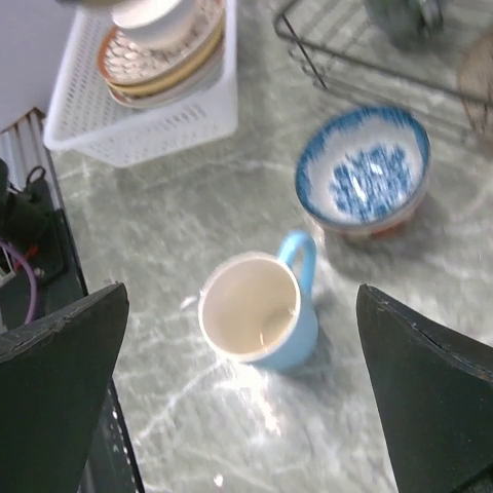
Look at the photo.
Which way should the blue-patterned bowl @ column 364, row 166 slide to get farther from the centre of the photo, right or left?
right
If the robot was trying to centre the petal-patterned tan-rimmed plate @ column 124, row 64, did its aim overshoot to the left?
no
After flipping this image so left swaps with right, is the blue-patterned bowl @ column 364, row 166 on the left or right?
left
